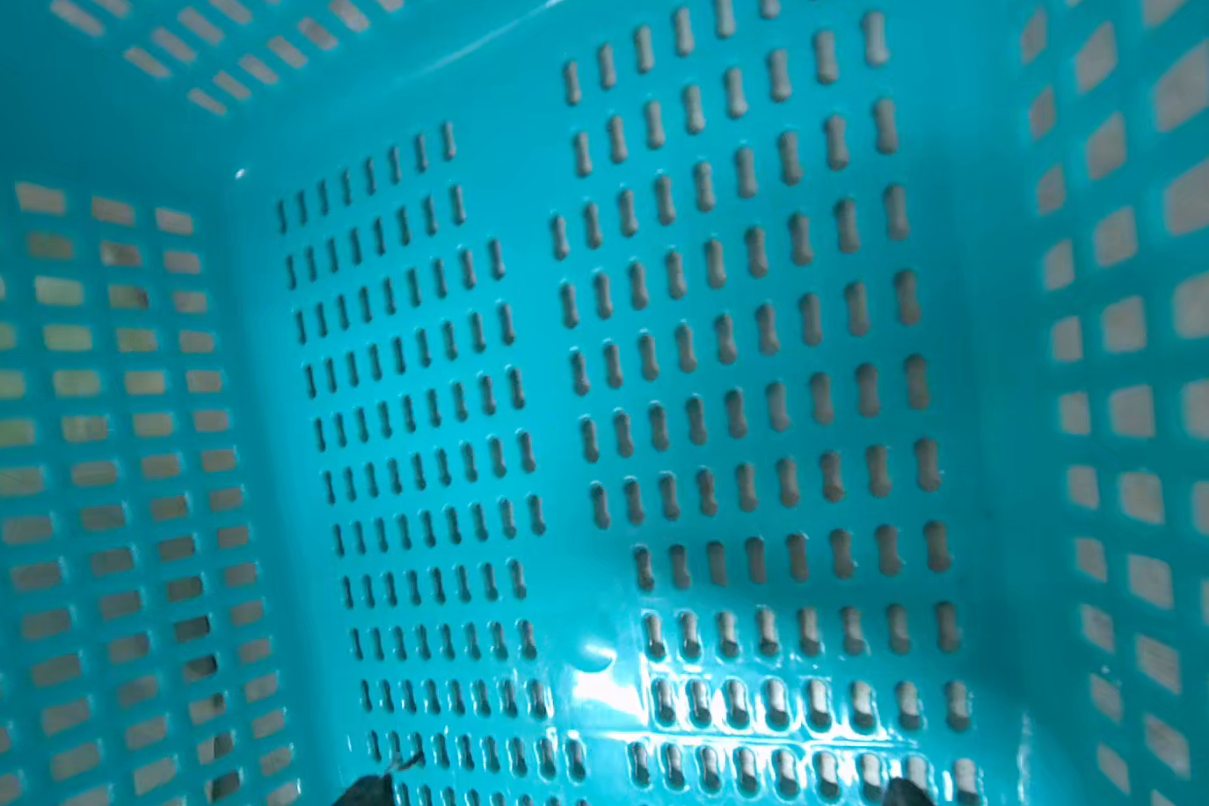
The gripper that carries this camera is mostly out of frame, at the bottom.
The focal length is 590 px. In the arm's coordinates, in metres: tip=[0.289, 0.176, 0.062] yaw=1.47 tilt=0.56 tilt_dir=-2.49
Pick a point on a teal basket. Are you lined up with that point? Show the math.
Teal basket: pixel (695, 371)
Going straight down, the gripper lands at: (734, 670)
Gap right in the image: about -0.010 m
Gap up in the image: about 0.065 m
Image right, in the arm's axes = (cos(yaw), sin(yaw)) = (cos(1.47), sin(1.47)) = (0.101, 0.995)
Image up, in the arm's axes = (-sin(yaw), cos(yaw)) = (-0.995, 0.101)
Move = gap right * image right + gap up * image up = -0.010 * (0.101, 0.995) + 0.065 * (-0.995, 0.101) = (-0.066, -0.003) m
Goal = tip + move = (0.289, 0.176) + (-0.066, -0.003) = (0.223, 0.173) m
Length of the move = sqrt((-0.066)^2 + (-0.003)^2) = 0.066 m
Lined up (within 0.02 m)? 0.066 >= 0.02, so no
